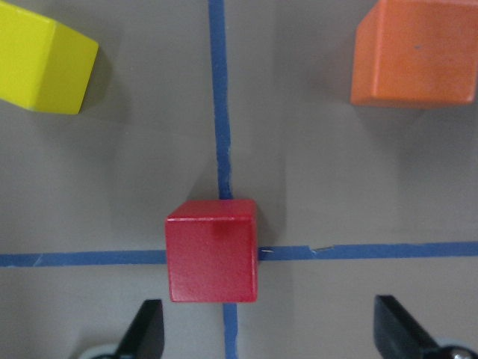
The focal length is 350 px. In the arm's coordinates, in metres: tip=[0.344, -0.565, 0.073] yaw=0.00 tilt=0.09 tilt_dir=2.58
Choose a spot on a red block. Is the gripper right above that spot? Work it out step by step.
Red block: pixel (211, 242)
Where the gripper would land: (267, 256)
Gap right in the image ≈ -0.029 m
Gap up in the image ≈ 0.022 m
Image right, in the arm's axes = (cos(yaw), sin(yaw)) = (cos(0.00), sin(0.00)) = (1.000, 0.000)
Image up, in the arm's axes = (-sin(yaw), cos(yaw)) = (0.000, 1.000)
Move = gap right * image right + gap up * image up = -0.029 * (1.000, 0.000) + 0.022 * (0.000, 1.000) = (-0.029, 0.022) m
New position = tip + move = (0.344, -0.565) + (-0.029, 0.022) = (0.315, -0.543) m
Length of the move = sqrt((-0.029)^2 + 0.022^2) = 0.036 m
Lined up (within 0.02 m)? 0.036 >= 0.02, so no
